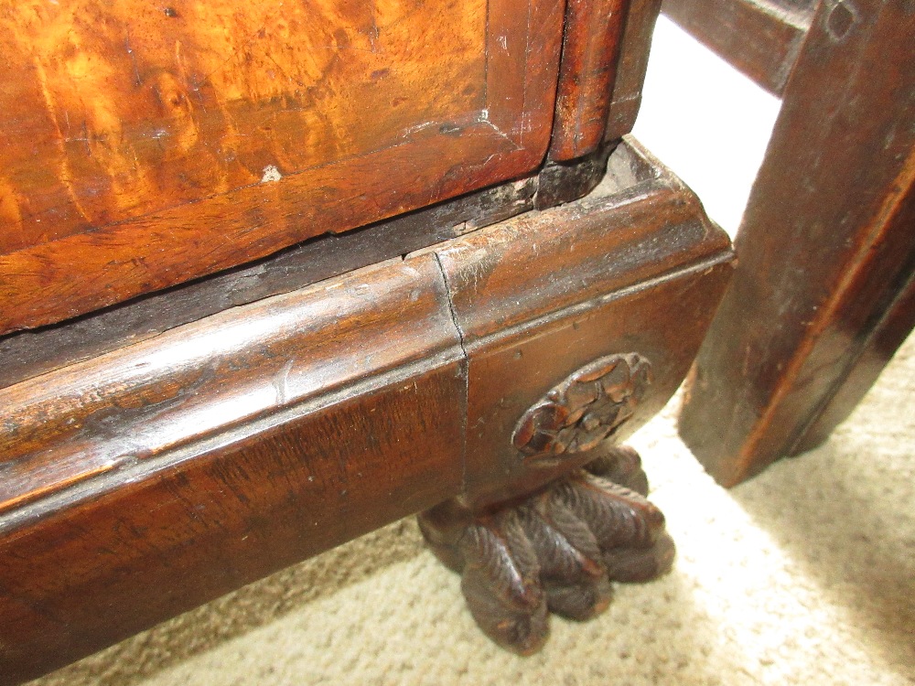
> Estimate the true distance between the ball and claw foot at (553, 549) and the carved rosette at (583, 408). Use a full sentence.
The estimated distance from the carved rosette at (583, 408) to the ball and claw foot at (553, 549) is 11.4 cm.
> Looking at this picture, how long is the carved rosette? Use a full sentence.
The longest measurement of the carved rosette is around 5.1 cm.
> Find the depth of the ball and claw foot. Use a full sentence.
The distance between the lens and the ball and claw foot is 45.1 cm.
